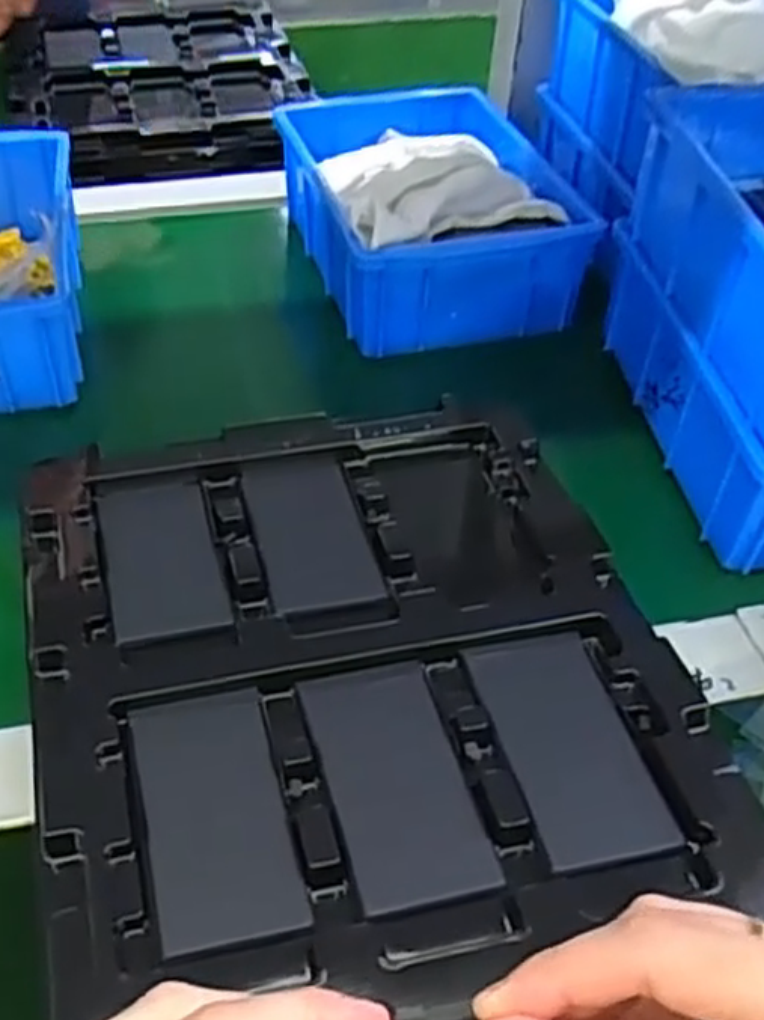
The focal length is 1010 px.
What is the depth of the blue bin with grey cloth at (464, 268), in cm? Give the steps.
Endpoints: (290, 222), (604, 222)
True span ≈ 18.4 cm
Apparent span = 604 - 290 = 314 px
Depth = focal length × true span / apparent span = 1010 × 18.4 / 314 = 59.2 cm
